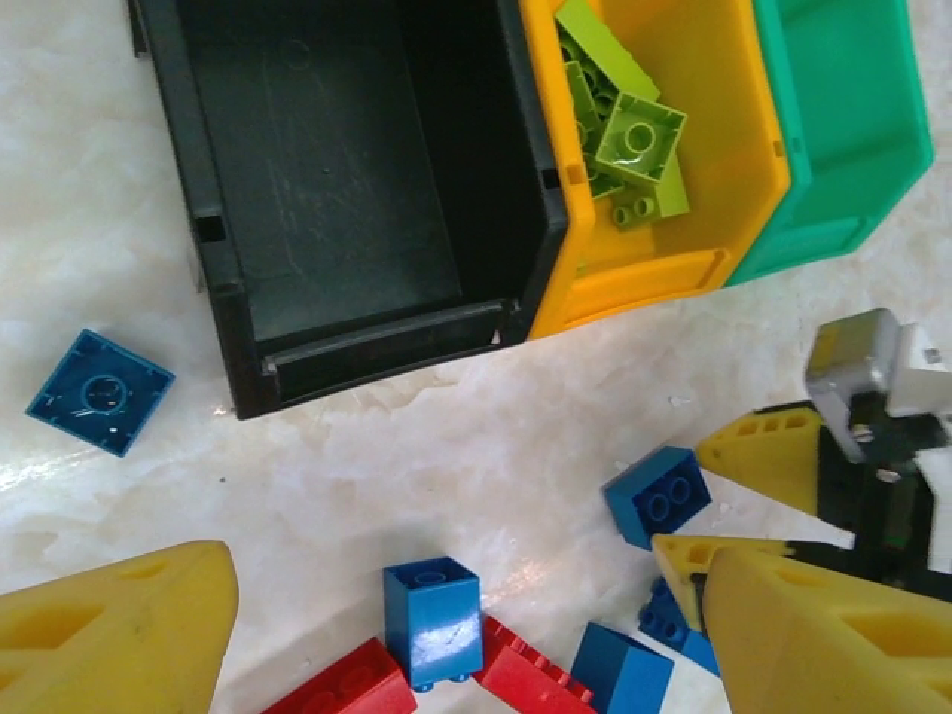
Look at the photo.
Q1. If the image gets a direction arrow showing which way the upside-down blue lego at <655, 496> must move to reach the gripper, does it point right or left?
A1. Left

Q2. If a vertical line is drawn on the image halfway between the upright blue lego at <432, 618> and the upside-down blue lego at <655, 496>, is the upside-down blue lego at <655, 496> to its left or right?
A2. Right

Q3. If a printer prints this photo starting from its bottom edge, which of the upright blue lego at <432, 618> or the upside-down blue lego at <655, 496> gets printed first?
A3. The upright blue lego

